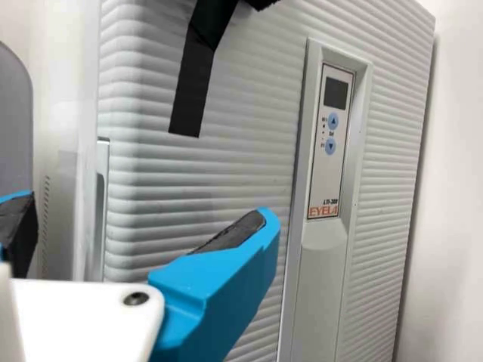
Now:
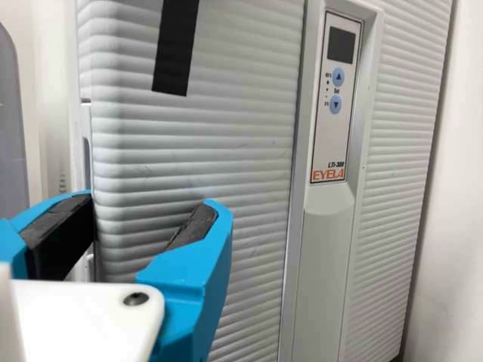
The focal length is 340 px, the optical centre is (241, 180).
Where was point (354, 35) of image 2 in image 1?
[347, 84]
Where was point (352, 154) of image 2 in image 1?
[345, 192]
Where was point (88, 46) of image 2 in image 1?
[111, 91]
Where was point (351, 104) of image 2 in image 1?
[344, 146]
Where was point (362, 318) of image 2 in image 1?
[353, 352]
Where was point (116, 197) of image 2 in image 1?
[128, 232]
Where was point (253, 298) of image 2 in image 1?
[252, 333]
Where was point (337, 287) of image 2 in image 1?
[331, 321]
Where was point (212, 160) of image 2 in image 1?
[218, 197]
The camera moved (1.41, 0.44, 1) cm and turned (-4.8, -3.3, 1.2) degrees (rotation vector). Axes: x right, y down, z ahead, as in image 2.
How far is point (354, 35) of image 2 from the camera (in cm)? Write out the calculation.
Match in image 1: (347, 84)
Lens distortion: small
With the camera's turn undone = (347, 84) rotated by (4.8, 3.3, -1.2) degrees = (370, 48)
Disparity in x = 370 - 354 = 16 px
Pixels from centre = 370 - 241 = 129 px
Depth = (focal length × move right - pixels from centre × move ahead) / disparity = (340 × 1.41 - 129 × 1) / 16 = (479.4 - 129) / 16 = 350.4 / 16 = 21.9 cm
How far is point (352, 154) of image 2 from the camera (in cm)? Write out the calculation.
Match in image 1: (345, 192)
Lens distortion: small
With the camera's turn undone = (345, 192) rotated by (4.8, 3.3, -1.2) degrees = (367, 161)
Disparity in x = 367 - 352 = 15 px
Pixels from centre = 367 - 241 = 126 px
Depth = (focal length × move right - pixels from centre × move ahead) / disparity = (340 × 1.41 - 126 × 1) / 15 = (479.4 - 126) / 15 = 353.4 / 15 = 23.6 cm
